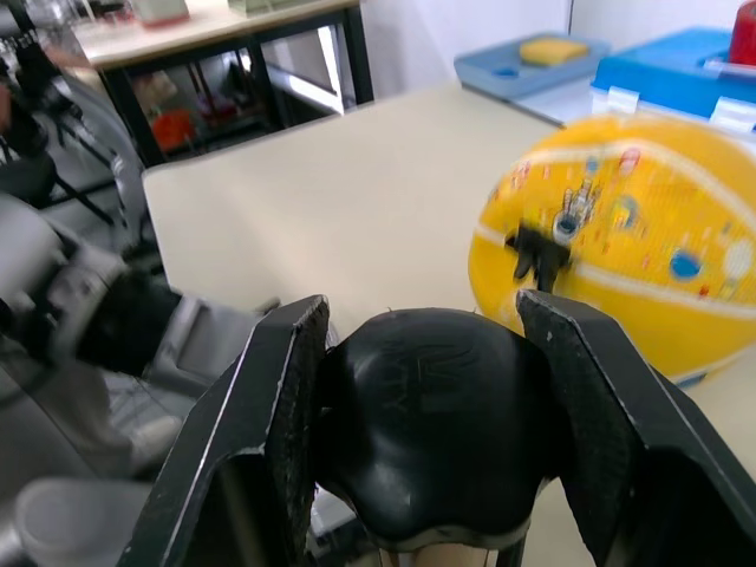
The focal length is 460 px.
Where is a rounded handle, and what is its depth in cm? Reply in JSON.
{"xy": [425, 414], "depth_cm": 7.0}
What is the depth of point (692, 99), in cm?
45.4
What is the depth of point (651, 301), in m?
0.22
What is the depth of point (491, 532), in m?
0.06
